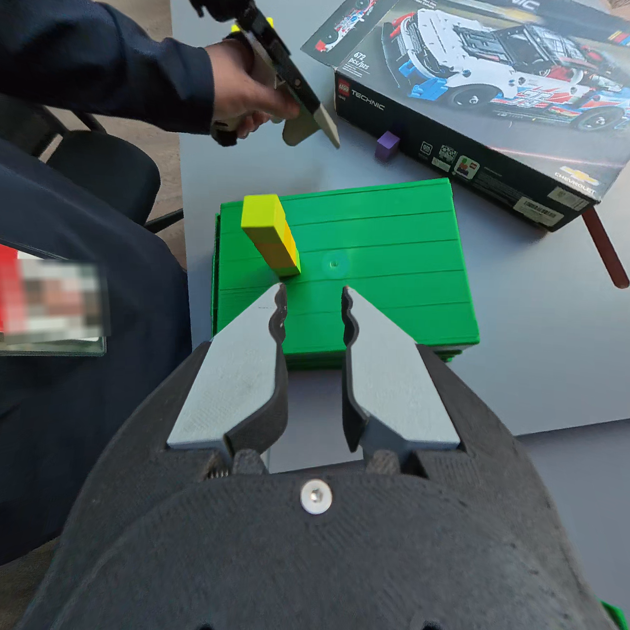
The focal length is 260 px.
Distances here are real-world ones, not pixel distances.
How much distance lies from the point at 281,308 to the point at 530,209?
409 millimetres

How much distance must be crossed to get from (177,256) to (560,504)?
1.467 meters

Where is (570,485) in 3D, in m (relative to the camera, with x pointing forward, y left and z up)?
(0.352, -0.340, -0.227)

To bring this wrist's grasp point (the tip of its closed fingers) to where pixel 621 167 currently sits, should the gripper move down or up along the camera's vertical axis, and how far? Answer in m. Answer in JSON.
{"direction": "up", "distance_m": 0.155}

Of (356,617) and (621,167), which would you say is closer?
(356,617)

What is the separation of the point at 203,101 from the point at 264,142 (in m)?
0.196

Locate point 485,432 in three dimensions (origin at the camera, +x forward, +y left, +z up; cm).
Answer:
(6.6, -4.2, -2.9)

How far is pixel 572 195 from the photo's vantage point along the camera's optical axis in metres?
0.310

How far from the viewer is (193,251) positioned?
0.421 metres

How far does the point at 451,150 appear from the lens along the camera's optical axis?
0.363 m

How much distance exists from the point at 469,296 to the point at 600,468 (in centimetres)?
33.1

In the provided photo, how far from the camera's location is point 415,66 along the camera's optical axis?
1.217 feet

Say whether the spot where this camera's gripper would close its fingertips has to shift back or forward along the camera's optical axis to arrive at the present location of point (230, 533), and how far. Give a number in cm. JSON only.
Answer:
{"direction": "back", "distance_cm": 10.8}

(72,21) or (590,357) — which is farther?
(590,357)

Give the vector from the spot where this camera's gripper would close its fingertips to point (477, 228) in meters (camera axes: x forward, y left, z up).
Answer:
(0.231, -0.236, 0.111)

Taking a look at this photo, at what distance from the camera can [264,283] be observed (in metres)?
0.286

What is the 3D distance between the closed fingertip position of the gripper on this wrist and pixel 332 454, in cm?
26.6

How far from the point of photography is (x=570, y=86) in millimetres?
338

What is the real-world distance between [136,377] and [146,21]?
2.548 metres

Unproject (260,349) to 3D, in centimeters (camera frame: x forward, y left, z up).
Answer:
(9.1, 1.9, -1.2)

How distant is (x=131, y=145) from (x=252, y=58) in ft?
2.739

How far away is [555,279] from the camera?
1.172 ft

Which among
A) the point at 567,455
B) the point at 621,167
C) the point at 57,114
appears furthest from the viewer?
the point at 57,114

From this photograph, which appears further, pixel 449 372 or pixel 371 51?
pixel 371 51

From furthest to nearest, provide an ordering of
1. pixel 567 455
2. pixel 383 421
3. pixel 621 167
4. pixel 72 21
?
pixel 567 455 → pixel 621 167 → pixel 72 21 → pixel 383 421

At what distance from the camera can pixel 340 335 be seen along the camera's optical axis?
10.46 inches

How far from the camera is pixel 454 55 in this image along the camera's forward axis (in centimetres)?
36.8
